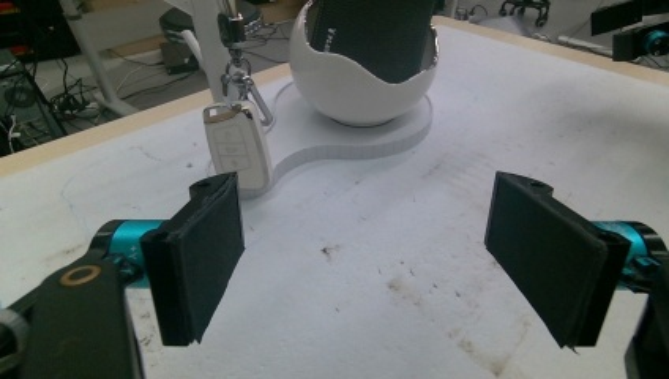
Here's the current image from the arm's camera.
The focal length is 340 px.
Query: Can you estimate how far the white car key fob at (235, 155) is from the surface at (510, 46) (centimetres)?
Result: Best guess: 51.2 centimetres.
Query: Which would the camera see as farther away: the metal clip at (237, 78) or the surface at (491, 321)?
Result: The metal clip at (237, 78) is further away.
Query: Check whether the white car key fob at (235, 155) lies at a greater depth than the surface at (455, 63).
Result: no
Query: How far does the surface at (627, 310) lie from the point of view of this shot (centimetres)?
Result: It's roughly 20.4 centimetres from the lens.
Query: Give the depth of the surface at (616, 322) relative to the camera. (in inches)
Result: Around 7.8 inches.
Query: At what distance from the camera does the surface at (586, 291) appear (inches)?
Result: That's 2.7 inches.
